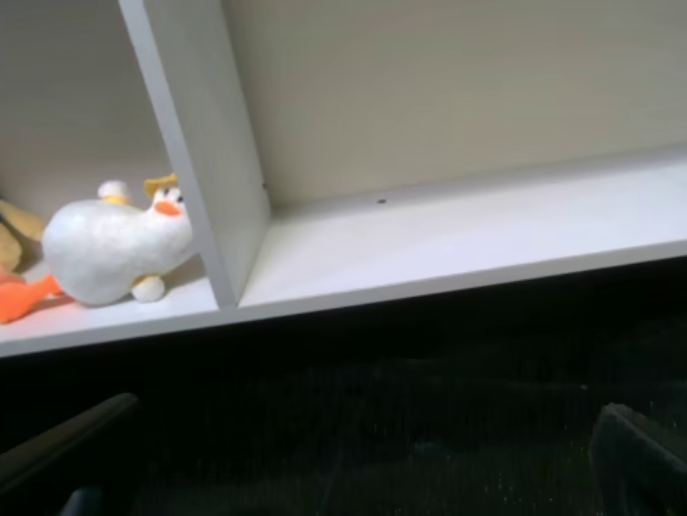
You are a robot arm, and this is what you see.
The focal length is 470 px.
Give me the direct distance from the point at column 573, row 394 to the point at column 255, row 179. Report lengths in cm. 31.1 cm.
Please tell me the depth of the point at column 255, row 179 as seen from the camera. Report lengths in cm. 42.9 cm.
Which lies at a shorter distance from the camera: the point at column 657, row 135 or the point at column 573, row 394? The point at column 573, row 394.
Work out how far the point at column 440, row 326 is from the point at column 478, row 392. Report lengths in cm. 8.3 cm.
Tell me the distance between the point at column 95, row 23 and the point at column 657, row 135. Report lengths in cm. 54.3 cm.
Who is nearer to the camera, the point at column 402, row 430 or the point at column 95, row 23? The point at column 402, row 430.
